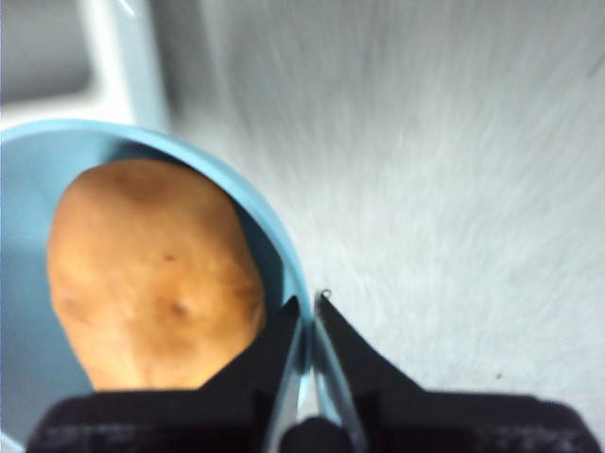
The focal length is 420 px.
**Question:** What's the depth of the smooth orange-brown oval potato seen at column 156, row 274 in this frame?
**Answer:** 4.7 inches

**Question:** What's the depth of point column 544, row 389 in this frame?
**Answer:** 11.0 inches

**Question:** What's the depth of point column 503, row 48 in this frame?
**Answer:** 9.0 inches

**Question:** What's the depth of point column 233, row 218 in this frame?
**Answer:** 5.3 inches

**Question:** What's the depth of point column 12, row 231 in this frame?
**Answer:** 5.6 inches

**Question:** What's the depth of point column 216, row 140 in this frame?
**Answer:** 10.8 inches

